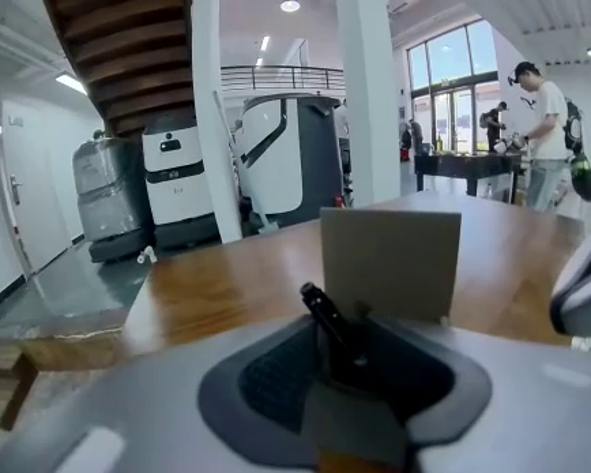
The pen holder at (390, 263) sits 0.111 m from the camera.
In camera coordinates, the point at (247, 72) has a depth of 5.141 m.
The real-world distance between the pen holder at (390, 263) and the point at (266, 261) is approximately 0.335 m.
